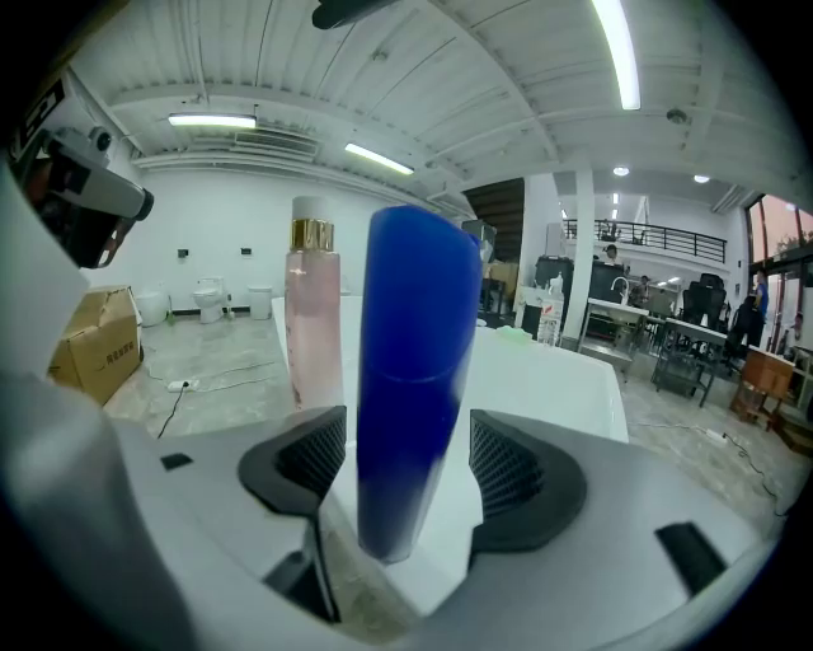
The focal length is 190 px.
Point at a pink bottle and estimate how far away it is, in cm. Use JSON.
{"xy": [313, 319], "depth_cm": 14.5}
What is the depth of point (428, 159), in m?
2.436
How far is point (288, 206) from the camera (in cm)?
289.5
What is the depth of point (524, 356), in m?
0.515
